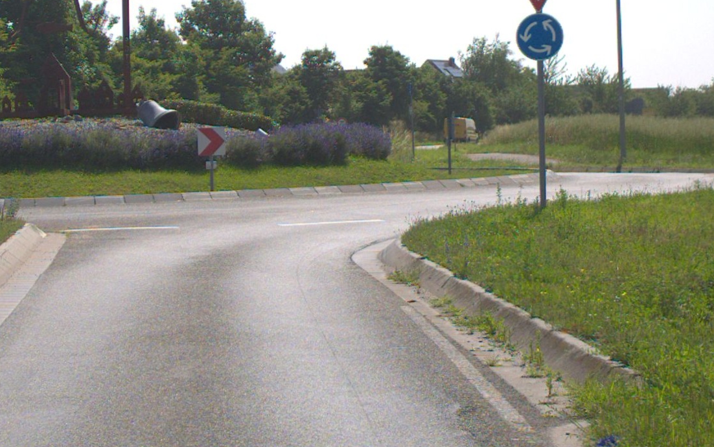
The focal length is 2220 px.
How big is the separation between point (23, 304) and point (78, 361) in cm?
460

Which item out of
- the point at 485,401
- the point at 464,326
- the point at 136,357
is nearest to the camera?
the point at 485,401

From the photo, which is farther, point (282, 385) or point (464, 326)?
point (464, 326)

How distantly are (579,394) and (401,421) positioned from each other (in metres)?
1.21

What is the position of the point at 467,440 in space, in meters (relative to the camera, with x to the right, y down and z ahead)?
(0.48, 0.93, 9.61)

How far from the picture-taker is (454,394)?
11281 millimetres

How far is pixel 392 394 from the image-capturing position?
11.4 m

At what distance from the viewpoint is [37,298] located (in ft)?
60.5

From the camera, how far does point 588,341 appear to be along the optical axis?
43.1 feet

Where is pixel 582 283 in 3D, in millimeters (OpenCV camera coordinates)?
(1671, 440, 16590)

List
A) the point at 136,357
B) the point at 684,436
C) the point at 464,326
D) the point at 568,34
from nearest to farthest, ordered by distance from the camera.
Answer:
the point at 684,436 < the point at 136,357 < the point at 464,326 < the point at 568,34

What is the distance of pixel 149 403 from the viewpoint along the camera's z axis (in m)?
10.7

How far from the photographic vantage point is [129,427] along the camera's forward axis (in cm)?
983

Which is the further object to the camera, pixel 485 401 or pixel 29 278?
pixel 29 278

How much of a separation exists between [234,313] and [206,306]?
0.71m

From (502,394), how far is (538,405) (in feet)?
2.20

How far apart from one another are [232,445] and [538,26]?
19099 millimetres

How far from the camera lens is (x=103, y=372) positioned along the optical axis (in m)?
12.3

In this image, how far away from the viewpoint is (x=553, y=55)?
2835cm

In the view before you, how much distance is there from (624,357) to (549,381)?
1.37 ft

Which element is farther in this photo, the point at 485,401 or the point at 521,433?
the point at 485,401

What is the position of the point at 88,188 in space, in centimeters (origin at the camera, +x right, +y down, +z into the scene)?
(-499, -65, 4111)

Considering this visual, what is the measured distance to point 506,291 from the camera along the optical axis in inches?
666
